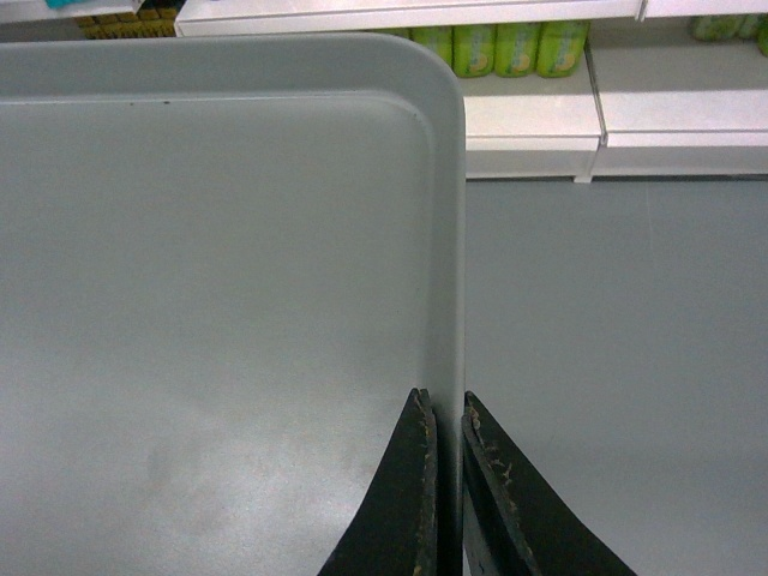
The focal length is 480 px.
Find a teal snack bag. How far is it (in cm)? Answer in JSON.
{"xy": [516, 39], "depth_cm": 106.8}
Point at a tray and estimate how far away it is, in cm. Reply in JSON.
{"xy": [233, 210], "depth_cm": 13.3}
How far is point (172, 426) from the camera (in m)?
0.11
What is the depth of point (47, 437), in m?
0.11
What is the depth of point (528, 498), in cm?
6.9
